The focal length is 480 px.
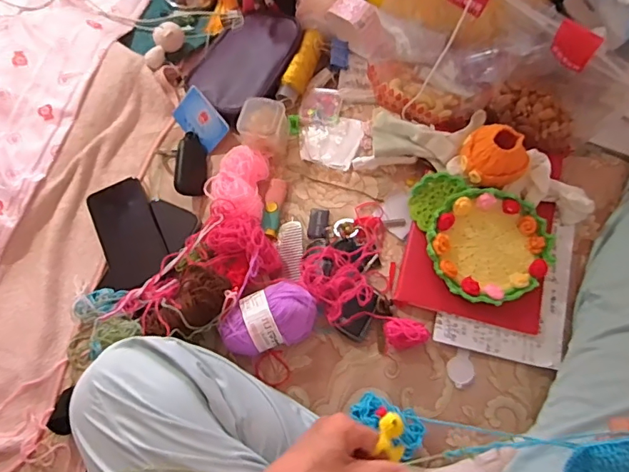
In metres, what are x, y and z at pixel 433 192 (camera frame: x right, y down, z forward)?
(0.155, -0.056, 0.633)

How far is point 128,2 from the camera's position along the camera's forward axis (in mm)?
787

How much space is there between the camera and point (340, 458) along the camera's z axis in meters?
0.38

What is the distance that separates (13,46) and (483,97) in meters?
0.69

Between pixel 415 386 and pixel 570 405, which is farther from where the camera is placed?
pixel 415 386

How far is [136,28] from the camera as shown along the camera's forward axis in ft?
2.51

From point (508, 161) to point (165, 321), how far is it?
0.45 metres

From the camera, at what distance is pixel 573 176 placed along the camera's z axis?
0.69 m

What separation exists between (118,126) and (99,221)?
14.6 centimetres

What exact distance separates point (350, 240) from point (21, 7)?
2.002 ft

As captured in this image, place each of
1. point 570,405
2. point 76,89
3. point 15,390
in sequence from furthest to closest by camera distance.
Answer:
point 76,89, point 15,390, point 570,405

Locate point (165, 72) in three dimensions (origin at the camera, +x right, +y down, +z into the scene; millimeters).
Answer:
(-219, -240, 716)

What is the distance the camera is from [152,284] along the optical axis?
1.962 feet

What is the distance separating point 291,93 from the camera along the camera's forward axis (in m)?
0.69

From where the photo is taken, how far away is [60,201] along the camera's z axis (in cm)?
65.4

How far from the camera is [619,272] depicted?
590 millimetres

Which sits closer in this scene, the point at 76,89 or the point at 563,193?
the point at 563,193

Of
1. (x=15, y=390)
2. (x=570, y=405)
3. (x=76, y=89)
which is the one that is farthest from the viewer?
(x=76, y=89)

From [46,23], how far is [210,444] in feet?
2.18

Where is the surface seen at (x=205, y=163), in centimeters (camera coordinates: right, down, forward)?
(-15.7, -10.4, 69.4)

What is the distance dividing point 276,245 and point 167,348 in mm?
216

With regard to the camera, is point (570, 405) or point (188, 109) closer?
point (570, 405)

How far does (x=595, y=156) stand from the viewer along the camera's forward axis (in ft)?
2.27
